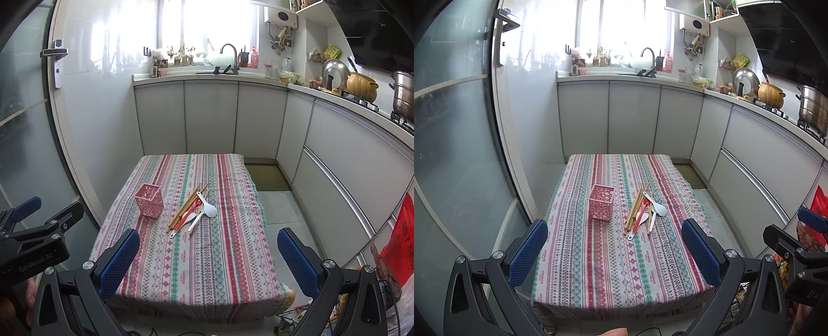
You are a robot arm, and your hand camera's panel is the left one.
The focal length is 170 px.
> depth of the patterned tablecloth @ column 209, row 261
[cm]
around 42.8 cm
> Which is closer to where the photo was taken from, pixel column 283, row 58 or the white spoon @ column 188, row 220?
the white spoon @ column 188, row 220
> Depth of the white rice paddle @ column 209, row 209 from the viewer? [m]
around 0.596 m
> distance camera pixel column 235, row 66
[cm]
around 136.0 cm
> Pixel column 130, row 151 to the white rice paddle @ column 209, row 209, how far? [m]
around 0.869 m
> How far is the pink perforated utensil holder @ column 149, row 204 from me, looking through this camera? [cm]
around 52.1 cm
